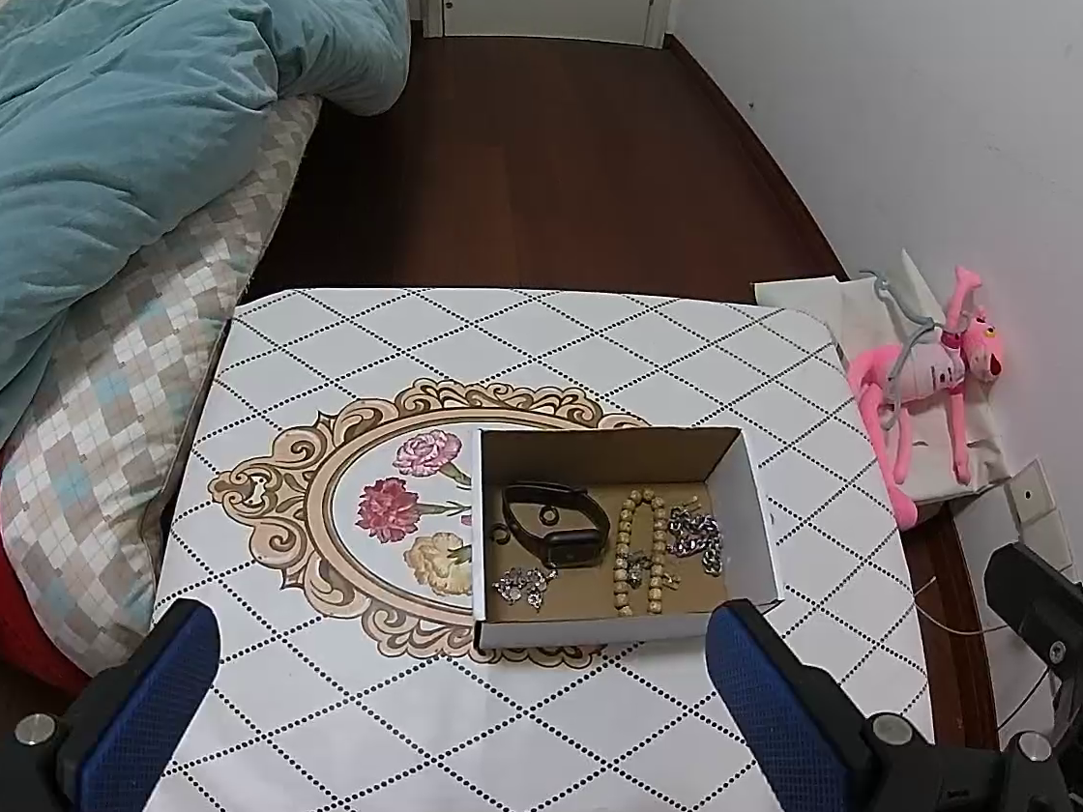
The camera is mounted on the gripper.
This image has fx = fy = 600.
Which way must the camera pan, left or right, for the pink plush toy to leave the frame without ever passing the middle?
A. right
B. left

B

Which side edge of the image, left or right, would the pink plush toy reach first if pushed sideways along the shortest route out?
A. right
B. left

A

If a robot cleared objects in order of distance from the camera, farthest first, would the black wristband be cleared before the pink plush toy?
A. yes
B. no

B

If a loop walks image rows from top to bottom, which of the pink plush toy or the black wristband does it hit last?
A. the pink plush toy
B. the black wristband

B

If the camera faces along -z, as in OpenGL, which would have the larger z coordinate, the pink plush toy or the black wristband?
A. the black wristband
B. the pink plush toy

A

